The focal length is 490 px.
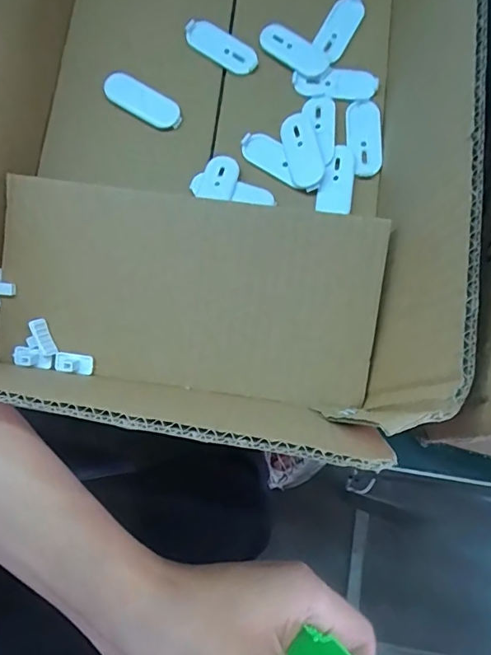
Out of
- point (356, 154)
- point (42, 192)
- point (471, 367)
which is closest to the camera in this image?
point (471, 367)

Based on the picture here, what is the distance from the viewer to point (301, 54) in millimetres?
308

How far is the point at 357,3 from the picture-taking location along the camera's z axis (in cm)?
31.4

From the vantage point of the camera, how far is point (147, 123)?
299mm

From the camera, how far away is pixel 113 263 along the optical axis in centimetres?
25.6

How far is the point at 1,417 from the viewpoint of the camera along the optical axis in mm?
228

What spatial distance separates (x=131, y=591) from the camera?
20.0 cm

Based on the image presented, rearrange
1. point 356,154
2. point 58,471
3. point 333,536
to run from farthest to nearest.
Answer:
point 333,536, point 356,154, point 58,471

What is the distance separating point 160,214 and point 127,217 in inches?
0.66

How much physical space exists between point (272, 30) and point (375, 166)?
110 mm

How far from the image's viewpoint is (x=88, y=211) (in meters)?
0.253

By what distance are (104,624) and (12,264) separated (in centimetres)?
17.9

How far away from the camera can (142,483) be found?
0.487m

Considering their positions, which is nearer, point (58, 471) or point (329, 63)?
point (58, 471)

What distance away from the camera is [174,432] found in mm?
175

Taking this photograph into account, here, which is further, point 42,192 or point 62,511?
point 42,192

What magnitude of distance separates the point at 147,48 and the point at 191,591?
451mm

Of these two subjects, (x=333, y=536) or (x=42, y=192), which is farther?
(x=333, y=536)

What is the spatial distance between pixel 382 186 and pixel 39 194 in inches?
7.39

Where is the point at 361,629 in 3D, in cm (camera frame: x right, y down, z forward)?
(5.5, 14.3, 22.8)

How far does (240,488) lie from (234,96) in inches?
15.16

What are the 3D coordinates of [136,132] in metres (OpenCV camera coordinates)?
(-0.066, -0.118, 0.302)

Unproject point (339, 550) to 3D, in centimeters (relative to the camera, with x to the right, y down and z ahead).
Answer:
(18.2, 43.2, 93.5)
